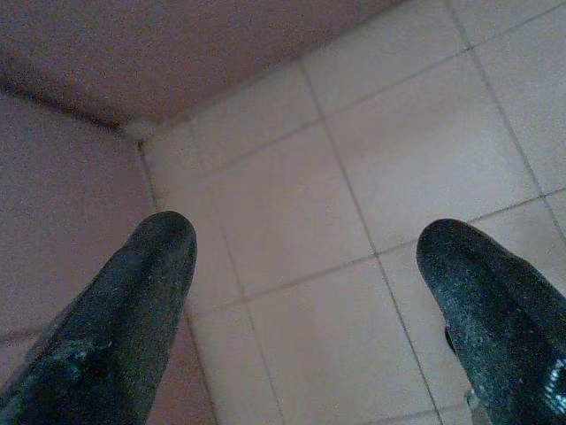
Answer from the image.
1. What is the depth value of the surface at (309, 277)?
74 cm
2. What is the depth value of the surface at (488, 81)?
64 cm
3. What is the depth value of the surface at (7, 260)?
47 cm
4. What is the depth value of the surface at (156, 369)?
7 cm
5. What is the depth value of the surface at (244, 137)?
81 cm
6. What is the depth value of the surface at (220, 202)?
83 cm
